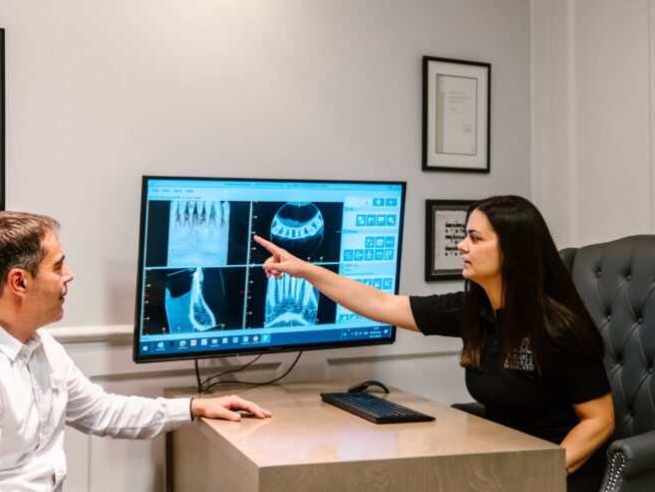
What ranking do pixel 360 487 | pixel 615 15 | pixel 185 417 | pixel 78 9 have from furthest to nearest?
1. pixel 615 15
2. pixel 78 9
3. pixel 185 417
4. pixel 360 487

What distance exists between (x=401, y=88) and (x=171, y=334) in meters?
1.32

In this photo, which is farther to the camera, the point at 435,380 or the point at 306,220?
the point at 435,380

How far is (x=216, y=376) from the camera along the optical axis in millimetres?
2642

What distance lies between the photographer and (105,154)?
2503 mm

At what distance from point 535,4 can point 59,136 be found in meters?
2.02

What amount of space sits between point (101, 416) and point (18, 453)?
37 cm

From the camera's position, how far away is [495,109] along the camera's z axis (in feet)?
10.6

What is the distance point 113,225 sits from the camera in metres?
2.52

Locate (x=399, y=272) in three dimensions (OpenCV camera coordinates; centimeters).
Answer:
(25, 9, 268)

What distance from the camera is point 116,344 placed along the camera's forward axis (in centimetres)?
252

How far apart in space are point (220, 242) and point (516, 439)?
105cm

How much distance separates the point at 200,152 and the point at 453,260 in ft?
3.64

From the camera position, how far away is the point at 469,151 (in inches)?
124

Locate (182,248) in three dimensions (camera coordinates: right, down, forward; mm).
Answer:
(-437, 8, 2337)

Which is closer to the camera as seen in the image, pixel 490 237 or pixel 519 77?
pixel 490 237

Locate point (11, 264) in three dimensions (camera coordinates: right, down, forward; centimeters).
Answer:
(-69, 4, 169)

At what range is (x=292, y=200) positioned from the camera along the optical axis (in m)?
2.49

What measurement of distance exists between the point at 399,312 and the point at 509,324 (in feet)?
1.42

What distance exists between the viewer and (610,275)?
2480 millimetres

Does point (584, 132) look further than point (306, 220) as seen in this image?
Yes

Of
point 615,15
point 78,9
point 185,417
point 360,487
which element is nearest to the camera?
point 360,487

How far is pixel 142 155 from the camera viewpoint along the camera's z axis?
2.56 m
